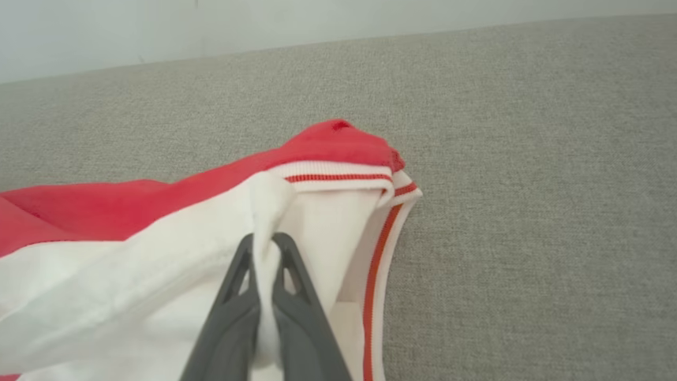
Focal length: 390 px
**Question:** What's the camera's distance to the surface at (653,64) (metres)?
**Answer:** 0.259

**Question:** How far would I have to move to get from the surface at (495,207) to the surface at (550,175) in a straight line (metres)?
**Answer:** 0.033

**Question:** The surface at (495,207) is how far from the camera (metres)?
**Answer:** 0.183

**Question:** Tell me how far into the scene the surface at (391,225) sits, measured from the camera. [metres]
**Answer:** 0.176

